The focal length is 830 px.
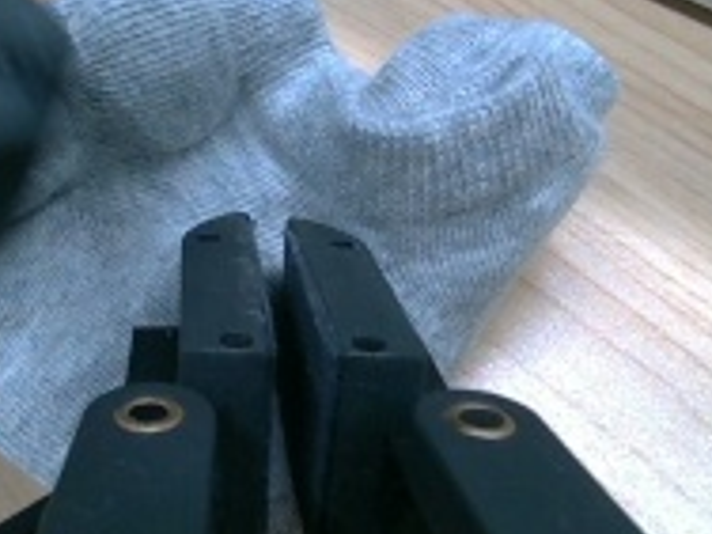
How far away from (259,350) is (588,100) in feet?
0.164

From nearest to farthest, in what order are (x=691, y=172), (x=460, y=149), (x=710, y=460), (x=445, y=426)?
1. (x=445, y=426)
2. (x=460, y=149)
3. (x=710, y=460)
4. (x=691, y=172)

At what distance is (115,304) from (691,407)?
0.258ft

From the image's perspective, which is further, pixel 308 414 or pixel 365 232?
pixel 365 232

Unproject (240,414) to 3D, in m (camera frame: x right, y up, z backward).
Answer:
(-0.011, -0.013, -0.075)

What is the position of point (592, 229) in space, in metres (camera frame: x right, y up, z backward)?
(0.036, 0.006, -0.136)

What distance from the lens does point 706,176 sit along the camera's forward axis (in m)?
0.143

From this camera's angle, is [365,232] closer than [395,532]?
No

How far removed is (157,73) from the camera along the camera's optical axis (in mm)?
93

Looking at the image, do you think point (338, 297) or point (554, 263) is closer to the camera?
point (338, 297)

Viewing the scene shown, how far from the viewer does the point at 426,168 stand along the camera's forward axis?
0.094m

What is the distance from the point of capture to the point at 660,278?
0.132 m

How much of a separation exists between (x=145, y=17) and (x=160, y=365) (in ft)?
0.129

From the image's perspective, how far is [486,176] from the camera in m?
0.095

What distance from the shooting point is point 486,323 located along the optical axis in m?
0.124

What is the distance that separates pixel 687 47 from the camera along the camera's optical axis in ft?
0.521

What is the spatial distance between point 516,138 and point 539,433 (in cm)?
3.7

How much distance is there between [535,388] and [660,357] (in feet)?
0.060

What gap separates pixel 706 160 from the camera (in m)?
0.145

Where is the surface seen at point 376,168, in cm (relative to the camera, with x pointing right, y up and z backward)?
(0.2, 1.1, -9.5)

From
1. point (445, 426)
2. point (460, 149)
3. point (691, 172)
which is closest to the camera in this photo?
point (445, 426)

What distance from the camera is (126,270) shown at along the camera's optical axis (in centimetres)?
9.5
